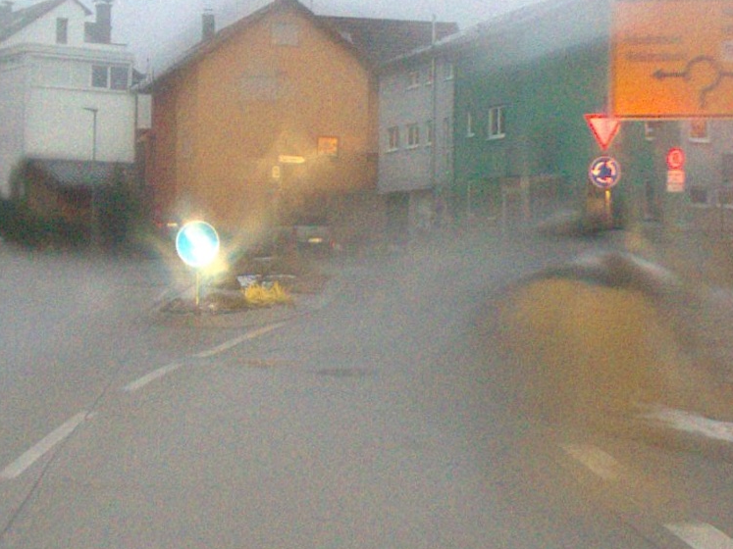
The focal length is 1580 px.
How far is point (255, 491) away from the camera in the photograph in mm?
8925

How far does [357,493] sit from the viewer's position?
8741 millimetres

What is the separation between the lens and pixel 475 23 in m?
16.1

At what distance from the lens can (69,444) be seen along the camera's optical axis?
10329 millimetres

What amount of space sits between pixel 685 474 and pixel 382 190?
63279mm

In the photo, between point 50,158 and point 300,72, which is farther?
point 300,72

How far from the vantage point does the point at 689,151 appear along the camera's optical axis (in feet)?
145

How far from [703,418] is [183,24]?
1149cm

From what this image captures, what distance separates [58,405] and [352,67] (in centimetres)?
6579

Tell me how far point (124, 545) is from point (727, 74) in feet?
33.3

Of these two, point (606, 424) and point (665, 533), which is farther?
point (606, 424)

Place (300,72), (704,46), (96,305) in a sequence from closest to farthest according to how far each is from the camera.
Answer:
(704,46), (96,305), (300,72)

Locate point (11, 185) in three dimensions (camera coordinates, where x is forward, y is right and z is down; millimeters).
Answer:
(60560, -13746, -3259)

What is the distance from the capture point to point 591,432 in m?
11.9

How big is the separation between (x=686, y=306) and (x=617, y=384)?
1262 mm

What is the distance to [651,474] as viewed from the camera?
9.75 metres

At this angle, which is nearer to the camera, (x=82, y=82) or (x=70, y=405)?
(x=70, y=405)

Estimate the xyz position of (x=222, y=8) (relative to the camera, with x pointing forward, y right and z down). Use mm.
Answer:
(21416, -1962, -3460)

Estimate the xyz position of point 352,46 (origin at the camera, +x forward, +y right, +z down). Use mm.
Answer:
(77283, -671, -10642)

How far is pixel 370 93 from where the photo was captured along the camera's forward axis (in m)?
77.5

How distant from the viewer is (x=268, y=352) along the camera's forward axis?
21811 mm

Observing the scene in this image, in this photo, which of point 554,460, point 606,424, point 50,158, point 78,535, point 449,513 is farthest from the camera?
point 50,158

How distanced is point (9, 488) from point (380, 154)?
64.8m
